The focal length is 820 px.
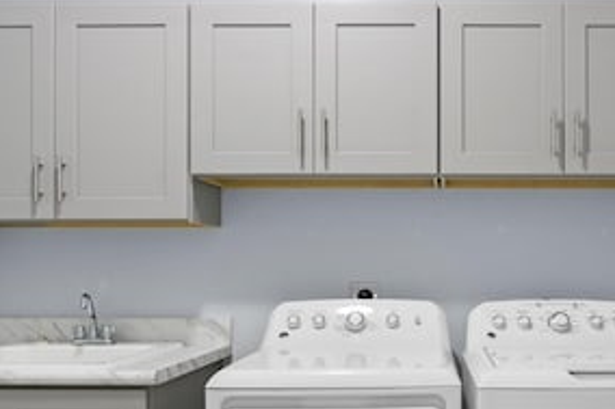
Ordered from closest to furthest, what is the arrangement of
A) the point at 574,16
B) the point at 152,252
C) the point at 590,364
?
1. the point at 590,364
2. the point at 574,16
3. the point at 152,252

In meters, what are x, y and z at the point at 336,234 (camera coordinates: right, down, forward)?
(0.11, 0.11, 2.99)

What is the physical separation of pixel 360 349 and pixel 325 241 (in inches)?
21.6

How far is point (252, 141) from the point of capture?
269 cm

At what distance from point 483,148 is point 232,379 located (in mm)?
1082

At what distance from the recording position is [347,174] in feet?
8.64

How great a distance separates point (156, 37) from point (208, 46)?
0.17 meters

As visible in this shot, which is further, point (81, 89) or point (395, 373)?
point (81, 89)

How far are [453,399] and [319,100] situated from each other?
1091mm

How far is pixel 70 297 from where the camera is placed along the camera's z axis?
313cm

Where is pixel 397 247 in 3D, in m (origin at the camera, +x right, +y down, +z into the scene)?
(0.33, 0.16, 2.95)

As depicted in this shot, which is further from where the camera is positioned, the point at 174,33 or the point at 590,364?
the point at 174,33

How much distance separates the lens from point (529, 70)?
2.57m

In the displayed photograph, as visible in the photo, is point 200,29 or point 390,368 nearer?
point 390,368

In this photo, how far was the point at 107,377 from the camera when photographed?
91.2 inches

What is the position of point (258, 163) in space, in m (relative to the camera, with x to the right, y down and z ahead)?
(-0.14, -0.12, 2.67)

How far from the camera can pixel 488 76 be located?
259cm

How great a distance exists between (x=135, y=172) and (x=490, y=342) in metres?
1.25

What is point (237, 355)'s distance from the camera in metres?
3.02

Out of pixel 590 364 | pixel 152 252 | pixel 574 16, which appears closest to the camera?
pixel 590 364

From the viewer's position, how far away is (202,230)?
3066mm

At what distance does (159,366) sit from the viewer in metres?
2.38

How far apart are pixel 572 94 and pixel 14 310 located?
2.12 m
